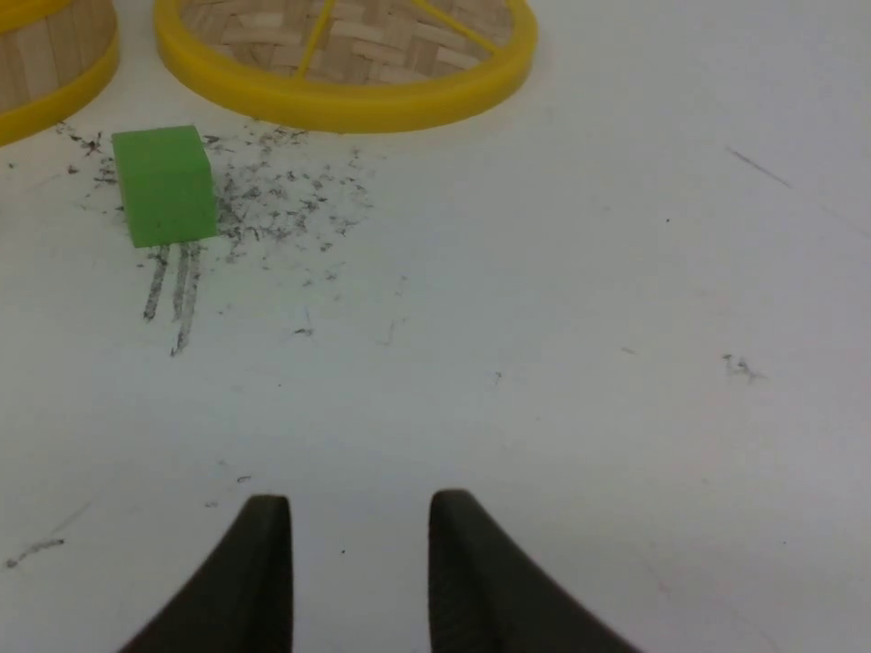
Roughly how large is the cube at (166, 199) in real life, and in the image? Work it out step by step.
True size ≈ 4.7 cm
Edges: (157, 129), (173, 242)
Size in pixels = √((173 − 157)² + (242 − 129)²) = 114 px
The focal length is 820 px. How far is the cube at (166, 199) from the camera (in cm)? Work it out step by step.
Distance = focal length × true size ÷ size in pixels = 820 × 4.7 ÷ 114 = 33.8 cm
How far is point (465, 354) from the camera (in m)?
0.306
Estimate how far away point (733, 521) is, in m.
0.256
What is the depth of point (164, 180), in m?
0.325
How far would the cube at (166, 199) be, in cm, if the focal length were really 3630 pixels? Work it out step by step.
Distance = focal length × true size ÷ size in pixels = 3630 × 4.7 ÷ 114 = 149.7 cm
